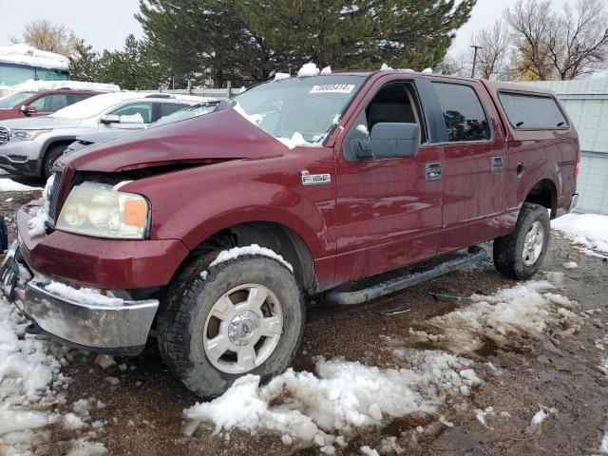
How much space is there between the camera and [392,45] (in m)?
16.7

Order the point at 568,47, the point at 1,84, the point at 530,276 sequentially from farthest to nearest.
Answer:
1. the point at 568,47
2. the point at 1,84
3. the point at 530,276

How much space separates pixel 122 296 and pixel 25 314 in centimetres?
61

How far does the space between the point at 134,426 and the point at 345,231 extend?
157cm

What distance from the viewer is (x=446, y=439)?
2.38 m

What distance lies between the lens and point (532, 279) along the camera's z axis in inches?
198

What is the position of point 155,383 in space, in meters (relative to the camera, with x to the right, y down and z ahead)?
(-0.85, 0.89, 2.73)

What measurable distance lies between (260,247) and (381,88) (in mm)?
1501

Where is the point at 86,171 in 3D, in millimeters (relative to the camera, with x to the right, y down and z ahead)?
(-1090, -284, 2406)

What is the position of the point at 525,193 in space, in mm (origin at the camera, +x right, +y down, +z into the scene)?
(2089, -327, 4512)

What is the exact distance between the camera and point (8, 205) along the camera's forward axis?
7.04m

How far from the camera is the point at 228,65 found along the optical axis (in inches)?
809

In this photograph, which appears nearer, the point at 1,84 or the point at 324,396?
the point at 324,396

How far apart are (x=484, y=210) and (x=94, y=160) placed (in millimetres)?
3080

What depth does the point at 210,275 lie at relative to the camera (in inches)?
93.1

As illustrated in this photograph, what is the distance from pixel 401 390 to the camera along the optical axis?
2736 mm

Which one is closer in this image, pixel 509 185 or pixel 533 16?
pixel 509 185

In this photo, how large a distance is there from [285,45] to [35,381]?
50.8ft

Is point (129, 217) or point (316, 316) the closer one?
point (129, 217)

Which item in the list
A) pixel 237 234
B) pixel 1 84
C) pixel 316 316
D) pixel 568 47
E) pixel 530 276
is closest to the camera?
pixel 237 234

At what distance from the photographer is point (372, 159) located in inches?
119

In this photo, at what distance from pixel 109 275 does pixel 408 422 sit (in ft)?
5.43

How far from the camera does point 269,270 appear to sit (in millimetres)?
2564
